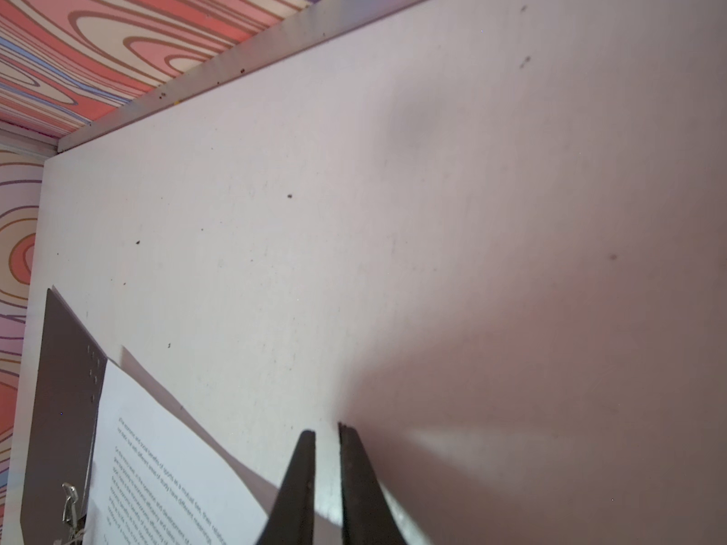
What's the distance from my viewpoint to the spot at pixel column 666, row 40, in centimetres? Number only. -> 7.2
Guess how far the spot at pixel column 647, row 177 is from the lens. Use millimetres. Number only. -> 72
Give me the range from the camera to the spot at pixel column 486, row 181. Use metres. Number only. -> 0.088
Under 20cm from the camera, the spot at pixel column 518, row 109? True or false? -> true
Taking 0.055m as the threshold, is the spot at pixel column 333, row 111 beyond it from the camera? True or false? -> true
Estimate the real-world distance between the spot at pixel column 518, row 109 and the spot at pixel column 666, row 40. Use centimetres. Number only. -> 2.7
